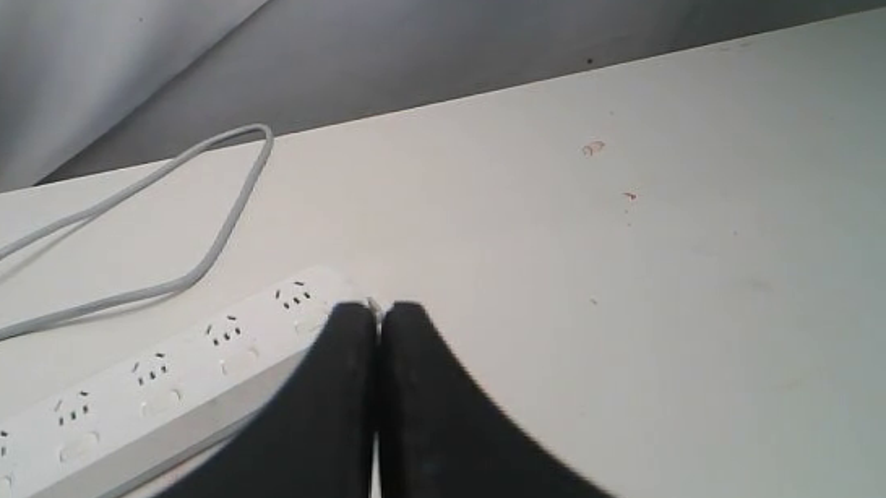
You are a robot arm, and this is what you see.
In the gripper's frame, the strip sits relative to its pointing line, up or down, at 17.9 cm down.
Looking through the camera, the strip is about 39.4 cm away.
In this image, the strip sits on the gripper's left.
